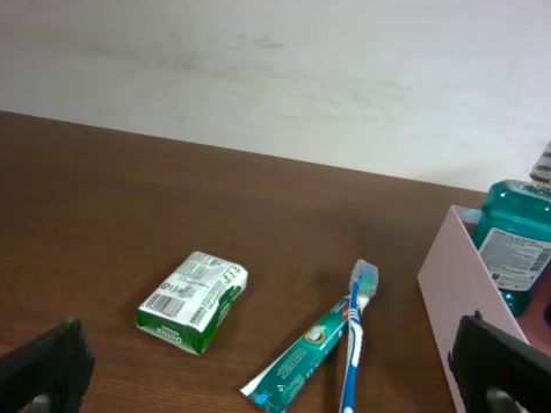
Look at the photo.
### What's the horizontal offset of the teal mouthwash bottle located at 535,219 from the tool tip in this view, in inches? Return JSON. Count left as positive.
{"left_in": -8.5}

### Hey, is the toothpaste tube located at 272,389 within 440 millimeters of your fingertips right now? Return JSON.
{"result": true}

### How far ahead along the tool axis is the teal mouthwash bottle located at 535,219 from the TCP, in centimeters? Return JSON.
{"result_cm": 20.0}

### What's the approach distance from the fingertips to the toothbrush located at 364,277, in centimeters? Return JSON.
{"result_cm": 20.8}

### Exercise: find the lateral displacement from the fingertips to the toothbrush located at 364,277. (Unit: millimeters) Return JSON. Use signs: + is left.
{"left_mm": -82}

